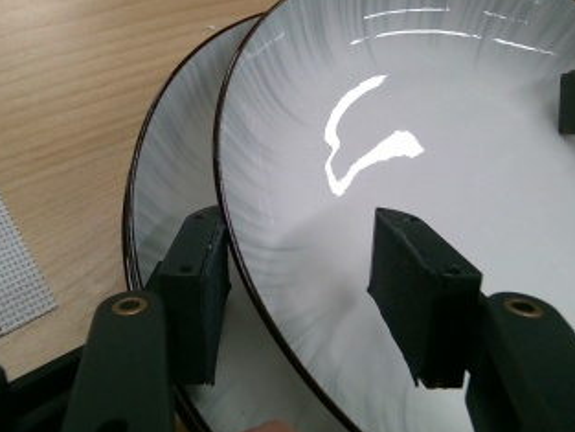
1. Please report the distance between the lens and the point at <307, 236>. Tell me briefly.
Approximately 12.6 centimeters.
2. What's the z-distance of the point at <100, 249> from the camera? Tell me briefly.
I'd say 12.3 centimeters.
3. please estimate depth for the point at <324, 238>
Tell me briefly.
About 12.9 centimeters.
